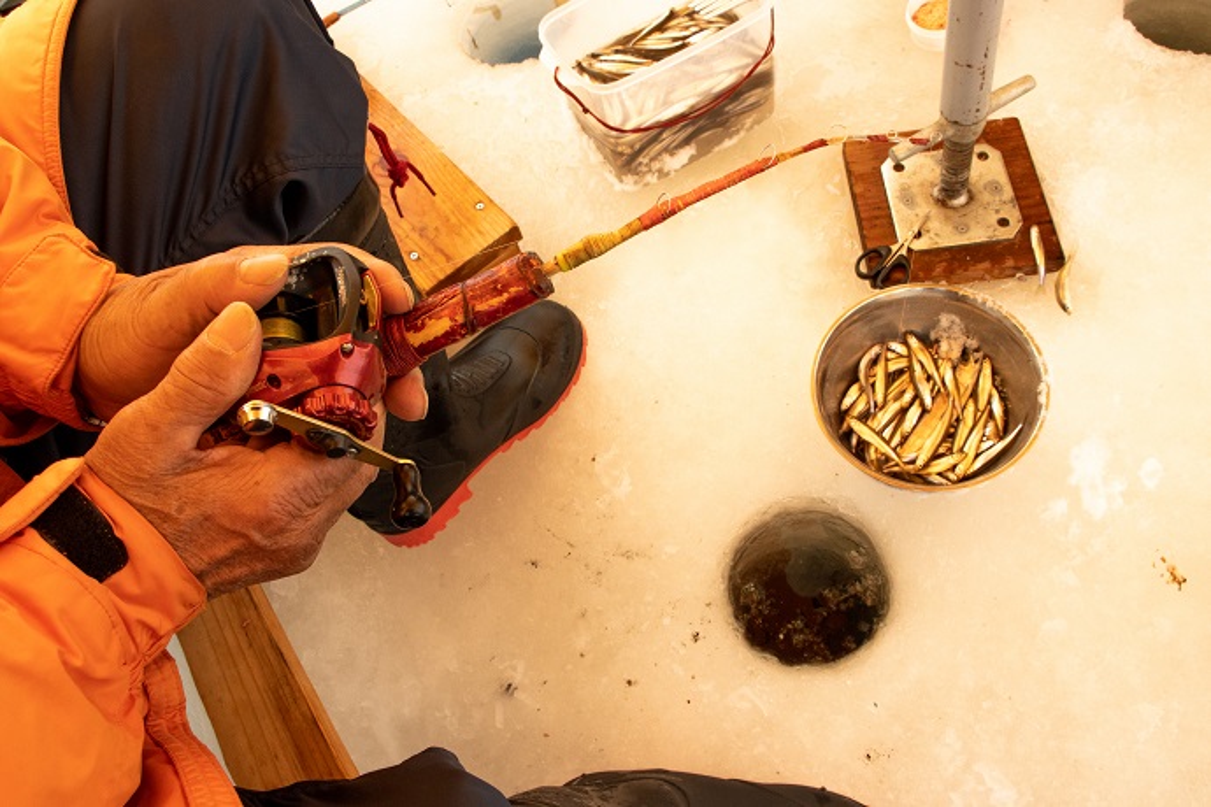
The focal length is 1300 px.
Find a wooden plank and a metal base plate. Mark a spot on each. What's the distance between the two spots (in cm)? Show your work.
Wooden plank: pixel (441, 214), depth ≈ 103.7 cm
Metal base plate: pixel (953, 221), depth ≈ 95.7 cm
Gap in the image plane ≈ 38.9 cm
Depth gap = 103.7 - 95.7 = 8.0 cm
Straight-line distance = √(gap in the image plane² + depth gap²) = √(38.9² + 8.0²) = 39.7 cm
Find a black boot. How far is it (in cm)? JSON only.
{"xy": [462, 385], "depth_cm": 94.9}
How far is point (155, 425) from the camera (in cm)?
64.4
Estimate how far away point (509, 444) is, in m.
0.984
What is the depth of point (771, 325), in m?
0.985
